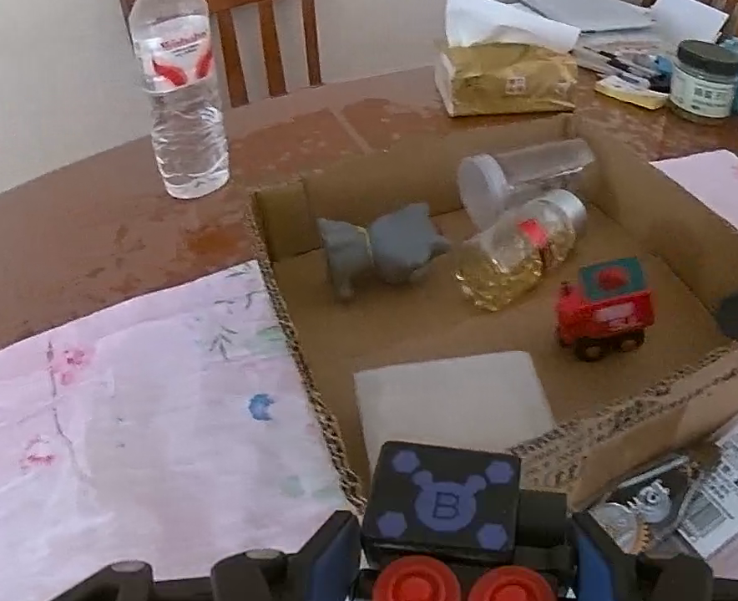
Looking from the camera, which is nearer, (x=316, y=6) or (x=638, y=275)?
(x=638, y=275)

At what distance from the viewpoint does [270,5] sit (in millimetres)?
1150

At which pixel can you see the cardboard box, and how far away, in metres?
(714, 226), 0.323 metres

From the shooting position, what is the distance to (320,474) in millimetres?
310

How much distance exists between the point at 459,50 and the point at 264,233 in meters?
0.32

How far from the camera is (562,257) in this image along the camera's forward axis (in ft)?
1.22

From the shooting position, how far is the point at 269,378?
36.2 centimetres

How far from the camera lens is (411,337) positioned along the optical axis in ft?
1.17

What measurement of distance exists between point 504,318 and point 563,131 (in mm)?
171

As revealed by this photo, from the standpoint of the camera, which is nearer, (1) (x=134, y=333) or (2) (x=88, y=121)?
(1) (x=134, y=333)

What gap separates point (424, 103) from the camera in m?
0.63

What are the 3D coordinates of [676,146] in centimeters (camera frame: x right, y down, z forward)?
(29.2, -15.8, 54.2)

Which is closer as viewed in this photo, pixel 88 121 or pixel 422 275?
pixel 422 275

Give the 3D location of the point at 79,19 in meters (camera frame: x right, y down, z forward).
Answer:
(-0.589, -0.566, 1.056)

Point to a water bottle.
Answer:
[179, 75]

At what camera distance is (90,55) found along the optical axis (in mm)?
1109

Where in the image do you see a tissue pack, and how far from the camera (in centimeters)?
(509, 79), 57.2 centimeters

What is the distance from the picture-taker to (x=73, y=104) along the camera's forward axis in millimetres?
1153

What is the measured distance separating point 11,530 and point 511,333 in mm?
312

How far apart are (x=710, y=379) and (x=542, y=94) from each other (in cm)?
41.8
